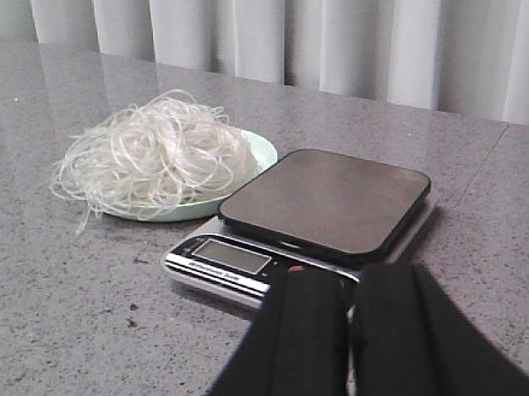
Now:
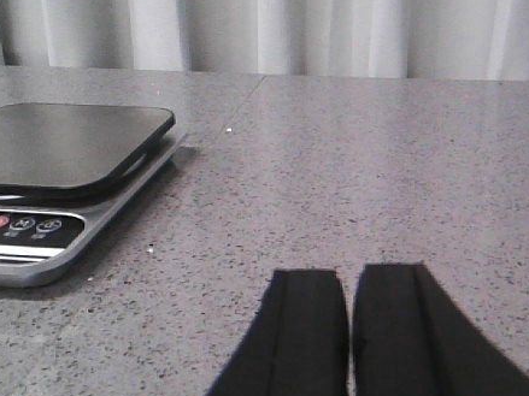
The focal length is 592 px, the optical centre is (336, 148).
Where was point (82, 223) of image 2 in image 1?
[356, 285]
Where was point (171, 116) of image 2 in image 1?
[429, 183]
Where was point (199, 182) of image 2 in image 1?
[446, 249]
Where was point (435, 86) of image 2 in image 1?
out of view
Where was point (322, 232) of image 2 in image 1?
out of view
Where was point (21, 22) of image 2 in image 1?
[301, 49]
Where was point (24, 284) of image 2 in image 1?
hidden
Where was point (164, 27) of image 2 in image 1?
[420, 68]
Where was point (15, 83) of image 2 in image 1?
[293, 107]
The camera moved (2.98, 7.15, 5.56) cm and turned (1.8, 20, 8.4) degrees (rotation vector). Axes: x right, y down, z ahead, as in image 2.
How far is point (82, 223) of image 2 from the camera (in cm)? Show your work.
Same point in image 1: (356, 285)
Lens distortion: small
Corrected for the turn = (356, 285) rotated by (-1.8, -20, -8.4) degrees = (166, 323)
Disparity in y = 323 - 223 = 100 px
Pixels from centre = 323 - 148 = 175 px
Depth = (focal length * move down - pixels from centre * move ahead) / disparity = (592 * 7.15 - 175 * 5.56) / 100 = (4232.8 - 973) / 100 = 3259.8 / 100 = 32.6 cm
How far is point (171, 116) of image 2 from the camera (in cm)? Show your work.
Same point in image 1: (429, 183)
Lens distortion: small
Corrected for the turn = (429, 183) rotated by (-1.8, -20, -8.4) degrees = (226, 203)
Disparity in y = 203 - 116 = 87 px
Pixels from centre = 203 - 148 = 55 px
Depth = (focal length * move down - pixels from centre * move ahead) / disparity = (592 * 7.15 - 55 * 5.56) / 87 = (4232.8 - 305.8) / 87 = 3927 / 87 = 45.1 cm
